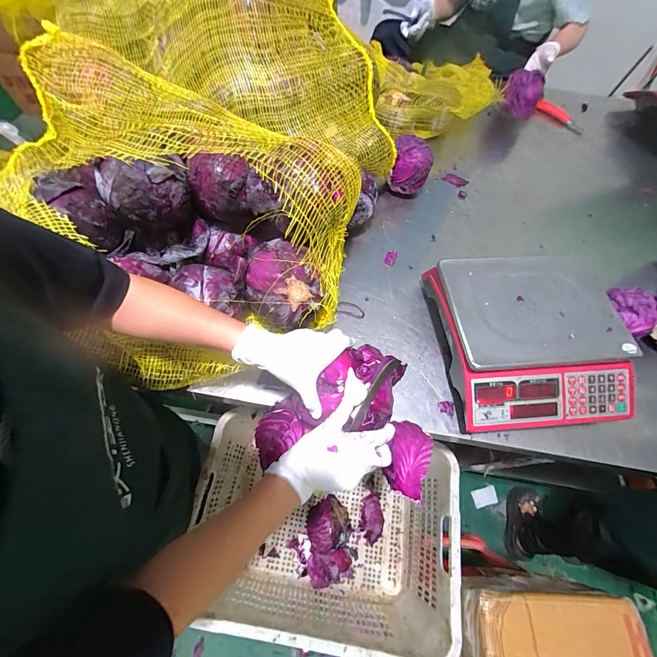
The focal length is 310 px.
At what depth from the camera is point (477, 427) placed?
50.5 centimetres

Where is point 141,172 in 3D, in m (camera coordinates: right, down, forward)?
(-0.280, -0.231, 0.459)

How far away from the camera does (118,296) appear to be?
33.7 centimetres

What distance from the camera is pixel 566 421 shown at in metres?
0.517

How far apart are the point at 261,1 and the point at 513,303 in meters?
0.713

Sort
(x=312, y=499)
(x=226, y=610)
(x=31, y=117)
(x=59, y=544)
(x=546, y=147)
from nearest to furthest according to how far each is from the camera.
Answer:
1. (x=59, y=544)
2. (x=226, y=610)
3. (x=312, y=499)
4. (x=546, y=147)
5. (x=31, y=117)

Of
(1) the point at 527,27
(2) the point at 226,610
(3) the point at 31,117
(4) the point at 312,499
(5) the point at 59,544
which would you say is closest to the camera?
(5) the point at 59,544

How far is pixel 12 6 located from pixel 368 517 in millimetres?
2795

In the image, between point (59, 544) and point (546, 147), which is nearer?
point (59, 544)

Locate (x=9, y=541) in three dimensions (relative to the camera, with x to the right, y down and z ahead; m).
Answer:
(-0.203, 0.136, 0.187)

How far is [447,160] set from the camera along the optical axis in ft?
3.053

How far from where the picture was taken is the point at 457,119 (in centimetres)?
91.8

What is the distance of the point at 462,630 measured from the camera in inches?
22.27

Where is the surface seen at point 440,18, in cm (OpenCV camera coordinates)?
(44.6, -124.1, 127.9)

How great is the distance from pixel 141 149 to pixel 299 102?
0.342m

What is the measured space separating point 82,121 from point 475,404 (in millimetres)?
792

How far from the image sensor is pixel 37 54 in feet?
1.647

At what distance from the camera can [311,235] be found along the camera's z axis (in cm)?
46.6

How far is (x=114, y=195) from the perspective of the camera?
0.463m

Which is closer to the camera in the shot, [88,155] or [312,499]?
[88,155]

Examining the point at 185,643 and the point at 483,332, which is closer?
the point at 483,332

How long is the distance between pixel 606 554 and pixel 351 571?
2.266ft

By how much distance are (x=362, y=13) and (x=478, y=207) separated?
1503 mm
